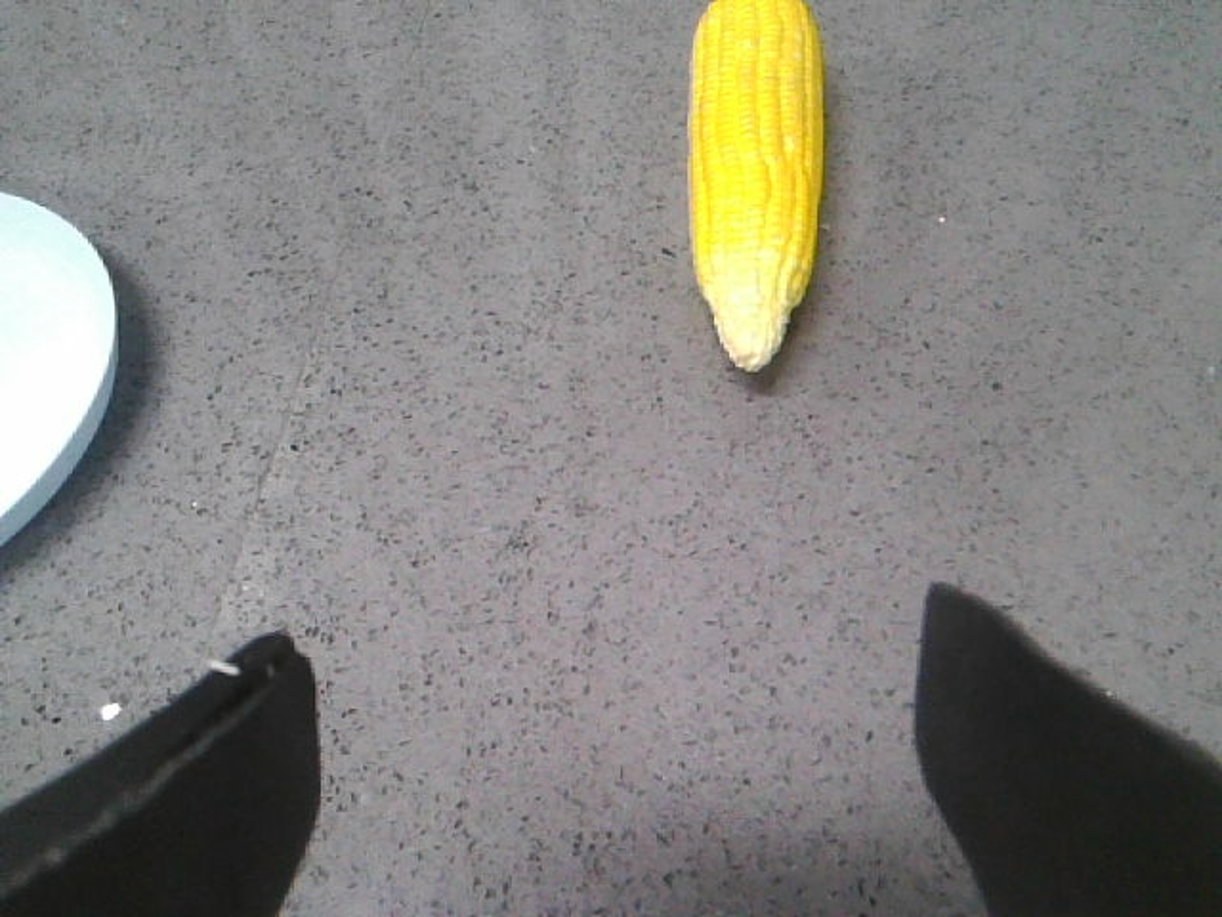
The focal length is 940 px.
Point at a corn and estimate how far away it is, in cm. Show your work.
Pixel: (757, 58)
Opposite edges: (690, 185), (820, 185)
Size in the image = 820 - 690 = 130 px
Real size ≈ 4.5 cm
Depth = focal length * real size / size in the image = 940 * 4.5 / 130 = 32.5 cm
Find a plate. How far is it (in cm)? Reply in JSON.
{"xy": [58, 295], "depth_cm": 34.2}
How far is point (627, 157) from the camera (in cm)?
39.1
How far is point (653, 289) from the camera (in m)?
0.348
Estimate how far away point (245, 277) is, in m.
0.355
